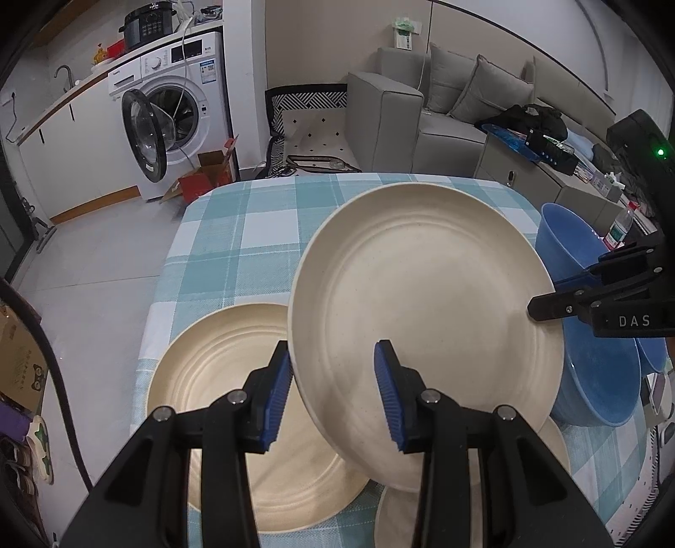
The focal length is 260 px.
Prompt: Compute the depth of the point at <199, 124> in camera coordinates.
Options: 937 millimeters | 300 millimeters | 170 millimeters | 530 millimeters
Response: 937 millimeters

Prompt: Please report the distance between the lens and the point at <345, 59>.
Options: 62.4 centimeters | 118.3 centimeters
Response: 118.3 centimeters

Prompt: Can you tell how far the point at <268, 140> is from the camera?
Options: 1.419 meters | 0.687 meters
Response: 1.419 meters

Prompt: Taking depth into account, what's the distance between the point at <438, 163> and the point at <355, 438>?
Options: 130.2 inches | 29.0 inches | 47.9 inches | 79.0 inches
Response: 47.9 inches

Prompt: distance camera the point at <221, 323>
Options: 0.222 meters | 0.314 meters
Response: 0.222 meters

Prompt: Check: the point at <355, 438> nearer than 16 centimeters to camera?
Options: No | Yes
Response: Yes

